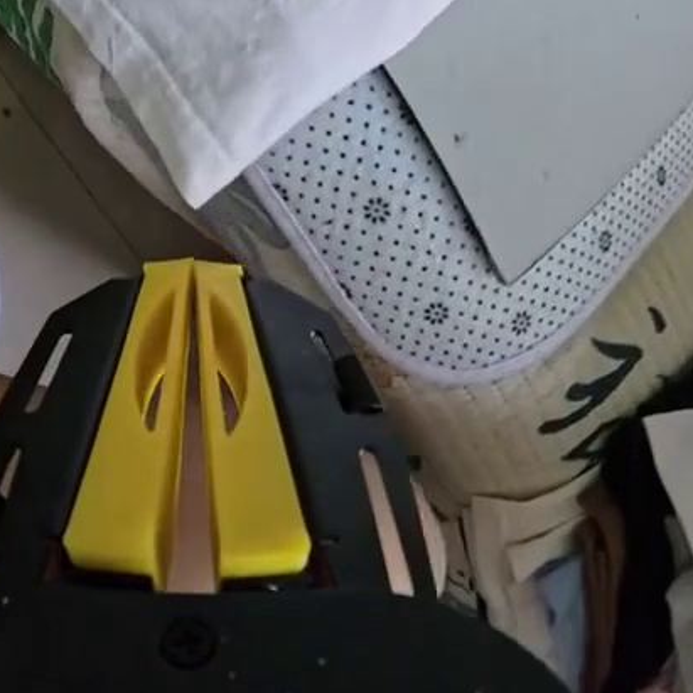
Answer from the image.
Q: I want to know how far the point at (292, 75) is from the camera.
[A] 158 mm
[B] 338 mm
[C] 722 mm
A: A
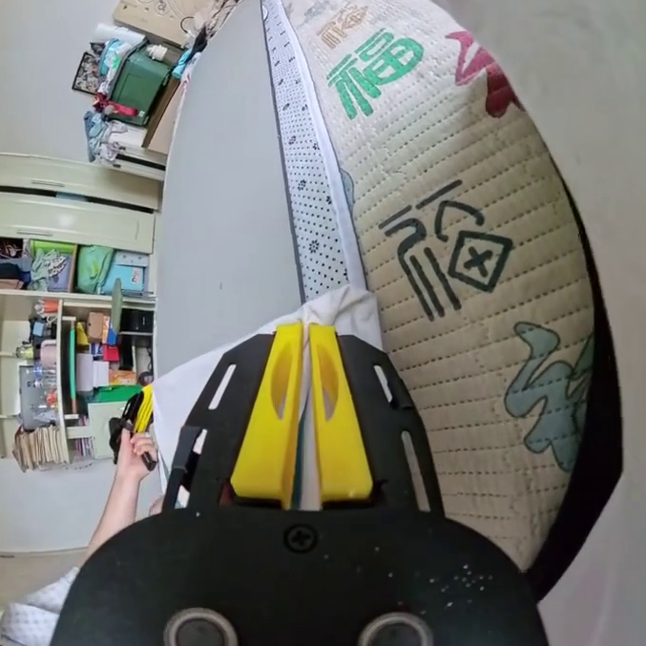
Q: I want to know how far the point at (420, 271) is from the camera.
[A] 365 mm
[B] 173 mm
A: B
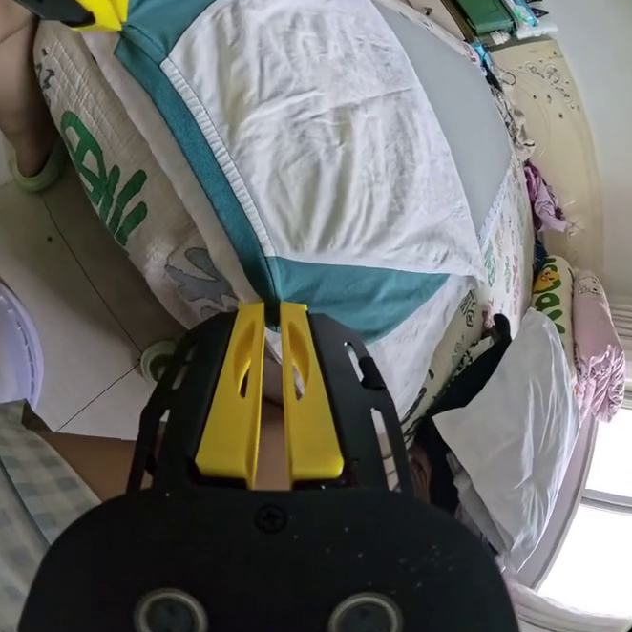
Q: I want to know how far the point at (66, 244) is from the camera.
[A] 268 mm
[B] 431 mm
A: B
